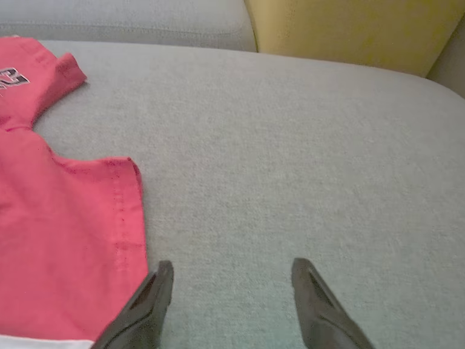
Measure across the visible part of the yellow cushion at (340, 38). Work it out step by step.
Physical size ≈ 31.2 cm
Endpoints: (256, 38), (448, 38)
Size in pixels = 448 − 256 = 192 px
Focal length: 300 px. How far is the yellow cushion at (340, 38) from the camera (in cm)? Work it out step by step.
Distance = focal length × physical size / size in pixels = 300 × 31.2 / 192 = 48.8 cm
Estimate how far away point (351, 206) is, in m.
0.230
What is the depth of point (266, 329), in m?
0.176
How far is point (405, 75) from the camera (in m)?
0.402
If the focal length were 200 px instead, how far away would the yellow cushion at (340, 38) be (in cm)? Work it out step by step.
Distance = focal length × physical size / size in pixels = 200 × 31.2 / 192 = 32.5 cm
